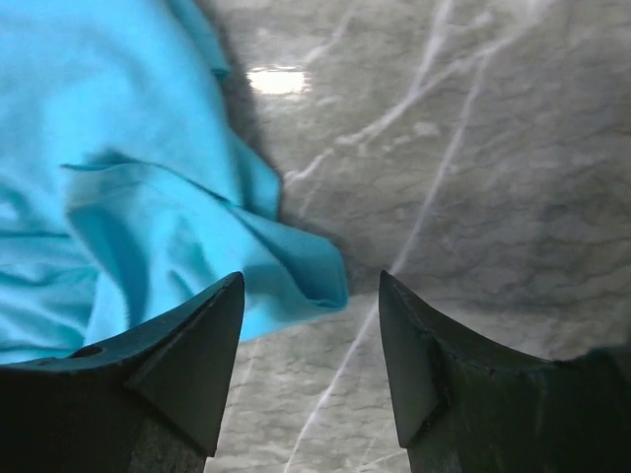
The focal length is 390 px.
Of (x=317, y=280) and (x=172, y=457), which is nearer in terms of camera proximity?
(x=172, y=457)

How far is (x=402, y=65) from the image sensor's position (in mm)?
140

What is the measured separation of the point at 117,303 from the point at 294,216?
0.080 meters

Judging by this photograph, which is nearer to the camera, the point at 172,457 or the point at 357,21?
the point at 172,457

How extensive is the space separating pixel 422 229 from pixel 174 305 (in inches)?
4.27

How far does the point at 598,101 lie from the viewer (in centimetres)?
13.5

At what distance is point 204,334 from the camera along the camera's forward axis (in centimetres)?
10.1

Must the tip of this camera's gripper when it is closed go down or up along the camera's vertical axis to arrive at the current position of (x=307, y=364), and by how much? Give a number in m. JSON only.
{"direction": "down", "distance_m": 0.044}

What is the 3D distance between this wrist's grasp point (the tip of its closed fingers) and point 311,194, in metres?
0.036

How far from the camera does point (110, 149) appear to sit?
13.9cm

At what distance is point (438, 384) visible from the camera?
0.070 meters

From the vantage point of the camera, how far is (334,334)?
17.9cm

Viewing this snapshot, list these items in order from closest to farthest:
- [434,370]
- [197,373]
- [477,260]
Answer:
[434,370], [197,373], [477,260]

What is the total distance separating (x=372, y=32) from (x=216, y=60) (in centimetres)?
5.7

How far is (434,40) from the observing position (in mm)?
136

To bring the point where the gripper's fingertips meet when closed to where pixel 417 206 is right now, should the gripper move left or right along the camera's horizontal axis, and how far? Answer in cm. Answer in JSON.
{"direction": "right", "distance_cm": 4.3}

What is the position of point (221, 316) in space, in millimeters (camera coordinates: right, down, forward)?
(-31, 25, 116)

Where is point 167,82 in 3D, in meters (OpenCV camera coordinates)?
(-0.052, -0.050, 0.127)

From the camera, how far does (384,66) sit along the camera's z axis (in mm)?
140

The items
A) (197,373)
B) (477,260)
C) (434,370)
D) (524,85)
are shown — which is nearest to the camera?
(434,370)

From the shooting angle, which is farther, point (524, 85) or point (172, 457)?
point (524, 85)

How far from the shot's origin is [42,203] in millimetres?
155

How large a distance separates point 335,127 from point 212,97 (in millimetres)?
47

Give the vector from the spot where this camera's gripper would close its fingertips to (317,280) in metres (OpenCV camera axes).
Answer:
(0.003, 0.000, 0.008)

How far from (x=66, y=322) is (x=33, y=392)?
144 mm

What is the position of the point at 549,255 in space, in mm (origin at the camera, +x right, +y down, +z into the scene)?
(91, 9, 155)

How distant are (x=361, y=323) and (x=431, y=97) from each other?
0.326 feet
